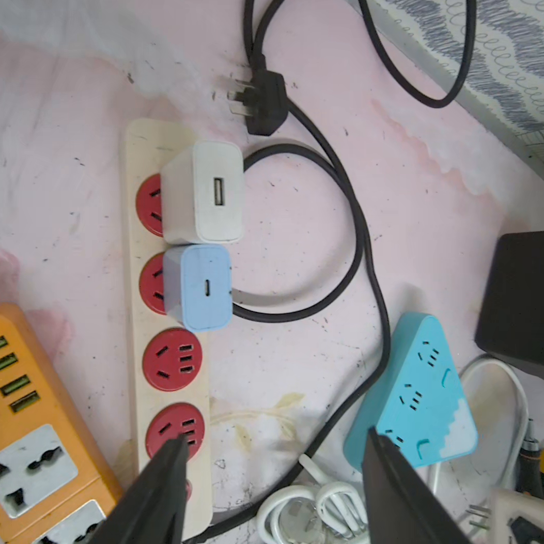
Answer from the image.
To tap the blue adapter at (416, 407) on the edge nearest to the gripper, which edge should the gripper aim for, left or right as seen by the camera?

left

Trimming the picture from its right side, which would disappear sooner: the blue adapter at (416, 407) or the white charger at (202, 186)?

the blue adapter

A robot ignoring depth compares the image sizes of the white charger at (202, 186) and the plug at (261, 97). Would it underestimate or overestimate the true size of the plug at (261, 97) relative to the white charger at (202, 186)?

underestimate

